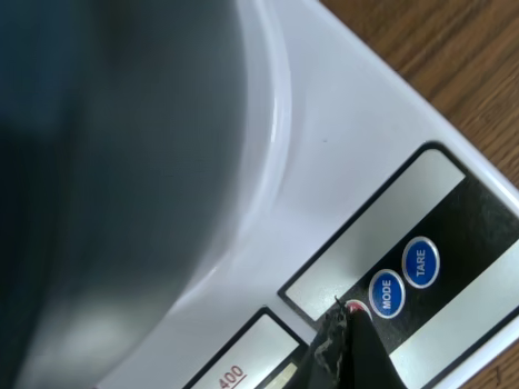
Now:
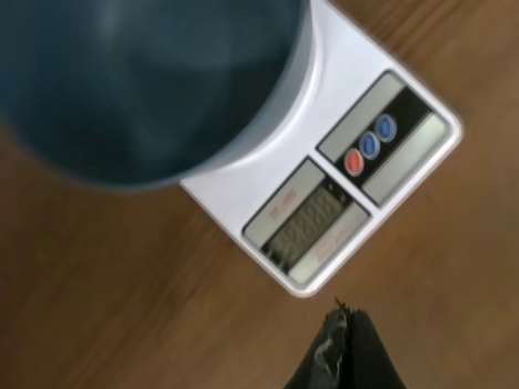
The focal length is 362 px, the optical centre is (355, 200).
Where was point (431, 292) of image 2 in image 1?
out of view
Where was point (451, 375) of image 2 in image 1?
out of view
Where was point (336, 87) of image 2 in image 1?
[320, 173]
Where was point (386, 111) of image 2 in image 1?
[423, 230]
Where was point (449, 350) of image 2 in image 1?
out of view
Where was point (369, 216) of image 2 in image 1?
out of view
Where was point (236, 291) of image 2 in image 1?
out of view
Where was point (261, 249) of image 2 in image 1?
out of view
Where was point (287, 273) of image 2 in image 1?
out of view
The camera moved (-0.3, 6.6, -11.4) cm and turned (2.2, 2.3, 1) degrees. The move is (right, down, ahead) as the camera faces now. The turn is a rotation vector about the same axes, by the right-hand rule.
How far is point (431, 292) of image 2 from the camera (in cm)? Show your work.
Match in image 1: out of view, so can't triangulate
Depth ≈ 23.6 cm
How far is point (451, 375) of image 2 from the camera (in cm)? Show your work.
Match in image 1: out of view, so can't triangulate
Depth ≈ 23.4 cm
